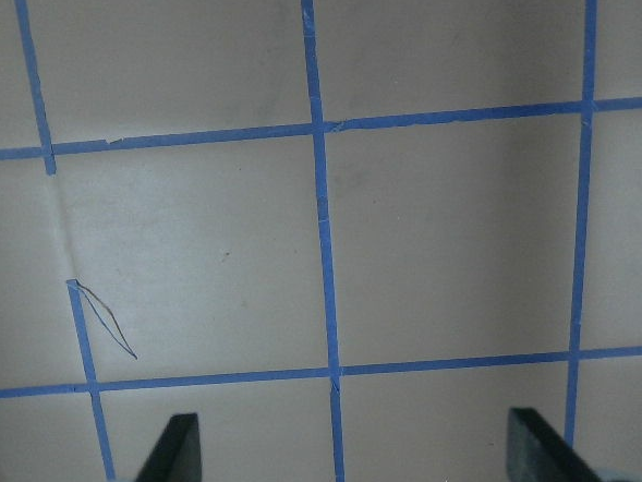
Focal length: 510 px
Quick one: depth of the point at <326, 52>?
43.6 centimeters

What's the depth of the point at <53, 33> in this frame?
43.0 centimeters

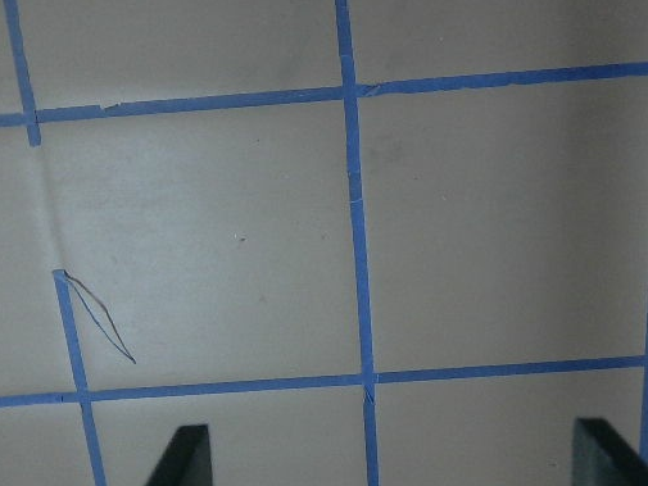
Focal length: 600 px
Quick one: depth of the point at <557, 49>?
43.2 centimeters

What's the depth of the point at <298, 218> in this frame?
47.6 centimeters

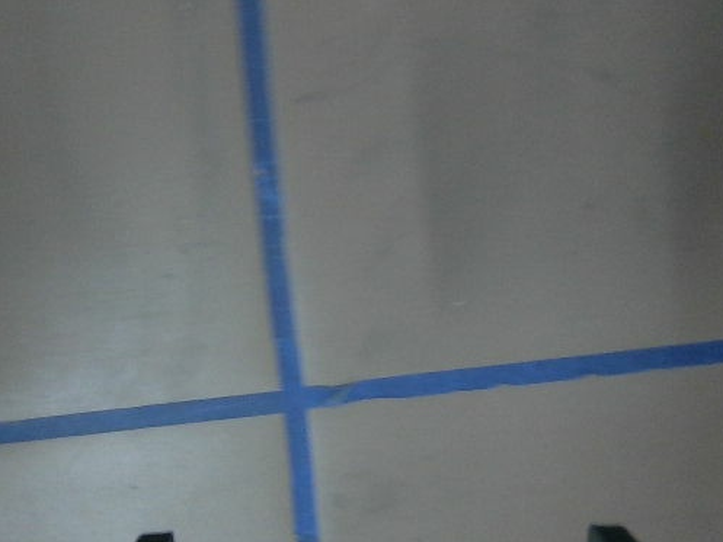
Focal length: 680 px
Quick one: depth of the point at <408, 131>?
26.6 centimeters

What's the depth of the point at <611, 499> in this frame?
29.3 centimeters

